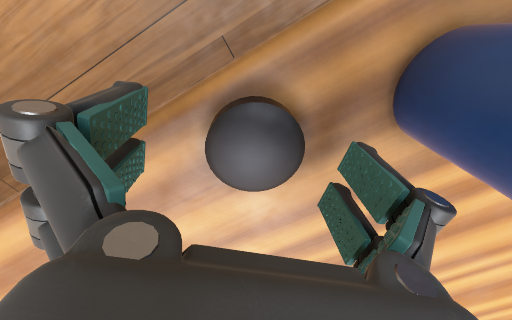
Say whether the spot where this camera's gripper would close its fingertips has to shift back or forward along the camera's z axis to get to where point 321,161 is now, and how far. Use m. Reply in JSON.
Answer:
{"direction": "forward", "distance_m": 0.040}

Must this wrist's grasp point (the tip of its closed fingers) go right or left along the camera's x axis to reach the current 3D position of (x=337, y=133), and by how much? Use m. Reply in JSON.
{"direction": "right", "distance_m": 0.064}

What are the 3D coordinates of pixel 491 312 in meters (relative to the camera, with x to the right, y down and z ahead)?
(0.330, 0.214, 0.309)

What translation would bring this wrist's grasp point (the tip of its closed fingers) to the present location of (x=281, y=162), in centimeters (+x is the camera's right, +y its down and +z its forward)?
(2.2, 0.4, 1.8)

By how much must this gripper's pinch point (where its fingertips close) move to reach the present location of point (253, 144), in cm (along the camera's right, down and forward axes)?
(0.4, -0.7, 1.0)

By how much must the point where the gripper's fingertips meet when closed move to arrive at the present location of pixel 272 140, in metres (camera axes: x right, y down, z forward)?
(0.016, -0.010, 0.009)

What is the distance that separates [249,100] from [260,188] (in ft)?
0.201

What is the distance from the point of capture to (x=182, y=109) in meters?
0.145

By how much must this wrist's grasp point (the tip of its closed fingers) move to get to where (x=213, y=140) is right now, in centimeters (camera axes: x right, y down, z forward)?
(-2.1, -1.0, 0.7)

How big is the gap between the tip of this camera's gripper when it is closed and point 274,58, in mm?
61

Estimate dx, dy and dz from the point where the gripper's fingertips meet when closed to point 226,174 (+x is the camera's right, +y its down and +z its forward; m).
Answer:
(-0.015, 0.012, 0.020)

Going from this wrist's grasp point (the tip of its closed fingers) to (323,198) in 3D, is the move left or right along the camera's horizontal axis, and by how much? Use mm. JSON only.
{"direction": "right", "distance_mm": 49}

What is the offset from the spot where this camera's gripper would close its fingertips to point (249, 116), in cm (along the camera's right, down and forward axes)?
(0.1, -2.3, 0.1)

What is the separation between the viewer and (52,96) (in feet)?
2.767

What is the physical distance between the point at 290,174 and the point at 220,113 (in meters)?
0.063

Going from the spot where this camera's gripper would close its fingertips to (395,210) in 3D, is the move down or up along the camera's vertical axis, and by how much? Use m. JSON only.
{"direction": "down", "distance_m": 0.025}

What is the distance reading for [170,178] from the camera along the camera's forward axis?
170 millimetres

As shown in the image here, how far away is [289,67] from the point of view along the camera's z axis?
5.29 inches

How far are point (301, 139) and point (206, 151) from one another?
0.062 m

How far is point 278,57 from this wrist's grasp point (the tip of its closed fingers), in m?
0.062
